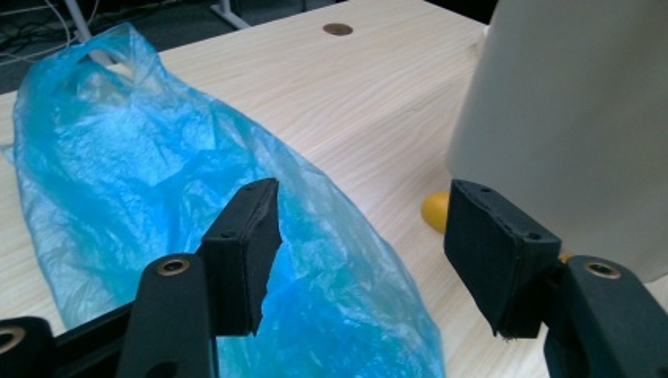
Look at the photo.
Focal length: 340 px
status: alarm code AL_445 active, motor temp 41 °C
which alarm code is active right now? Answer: the active alarm code is AL_445.
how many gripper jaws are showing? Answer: two jaws
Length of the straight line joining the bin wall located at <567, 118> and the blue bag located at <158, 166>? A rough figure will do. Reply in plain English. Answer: Close to 305mm.
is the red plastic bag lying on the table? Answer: it's on the table, but it's blue
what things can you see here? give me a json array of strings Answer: ["plastic bag", "wooden table", "gripper jaws", "large pale rounded object", "yellow object", "cables"]
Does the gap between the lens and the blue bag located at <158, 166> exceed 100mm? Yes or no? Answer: yes
